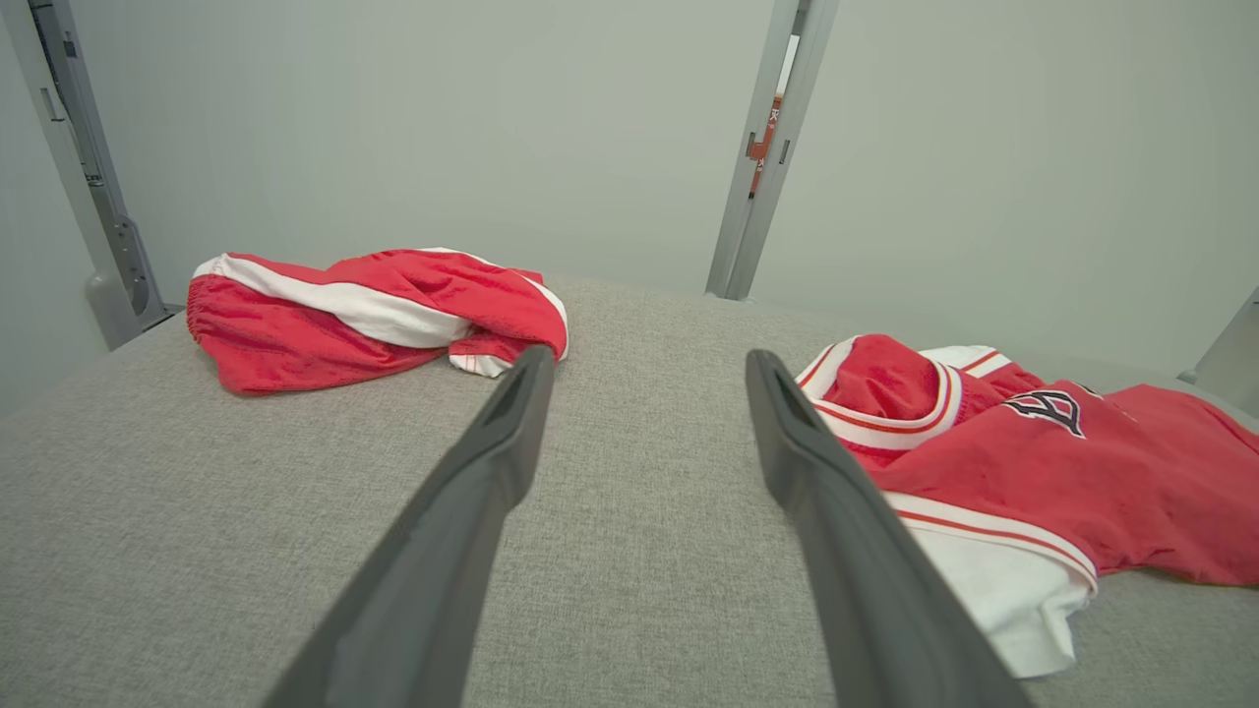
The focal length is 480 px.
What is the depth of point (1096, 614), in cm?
22.4
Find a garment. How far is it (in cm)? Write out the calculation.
Pixel: (299, 327)
Edge pixels: (188, 325), (566, 316)
Size in pixels = √((566 − 188)² + (325 − 316)²) = 378 px
Real size ≈ 23.0 cm
Depth = focal length × real size / size in pixels = 480 × 23.0 / 378 = 29.2 cm
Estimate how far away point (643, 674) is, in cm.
18.1
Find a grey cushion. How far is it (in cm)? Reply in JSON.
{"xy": [203, 502], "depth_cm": 21.1}
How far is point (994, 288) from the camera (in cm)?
81.1
